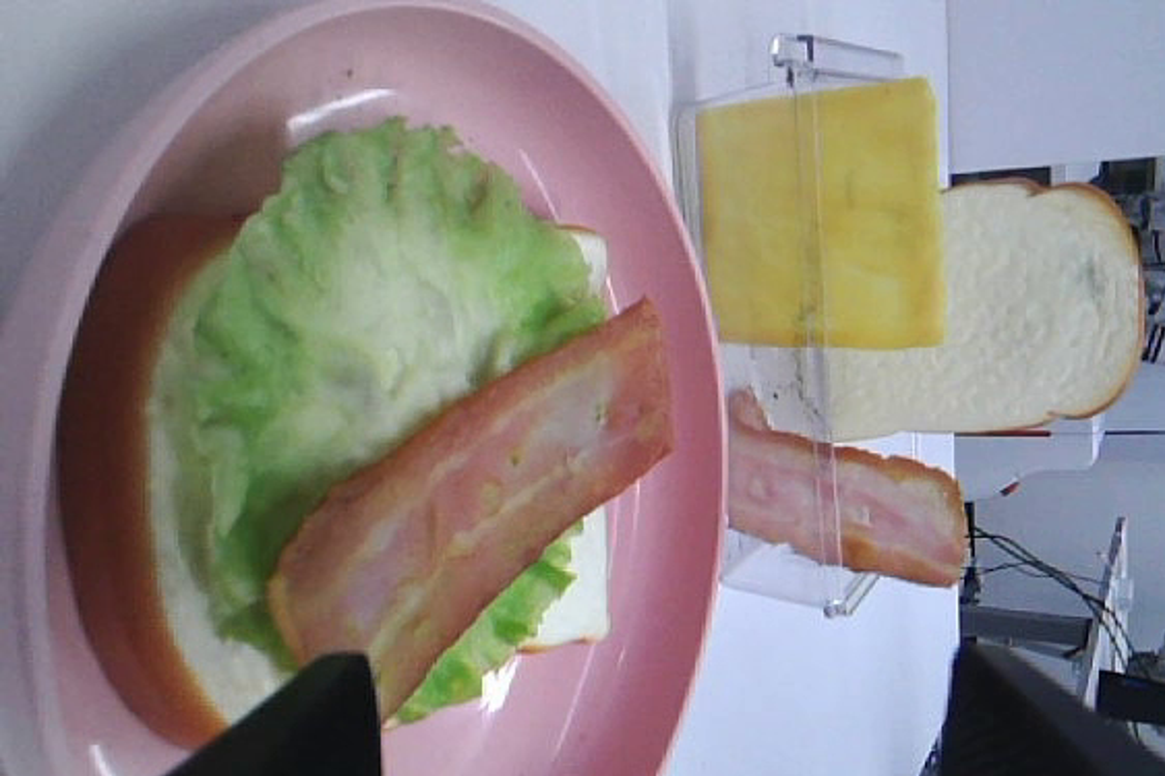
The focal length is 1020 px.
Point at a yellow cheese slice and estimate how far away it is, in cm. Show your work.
Pixel: (839, 267)
Edge pixels: (814, 91), (828, 343)
Size in the image = √((828 − 814)² + (343 − 91)²) = 252 px
Actual size ≈ 7.8 cm
Distance = focal length × actual size ÷ size in the image = 1020 × 7.8 ÷ 252 = 31.6 cm
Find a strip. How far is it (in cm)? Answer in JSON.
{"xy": [406, 549], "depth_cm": 19.1}
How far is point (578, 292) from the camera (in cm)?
24.0
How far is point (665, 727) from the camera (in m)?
0.290
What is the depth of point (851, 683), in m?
0.546
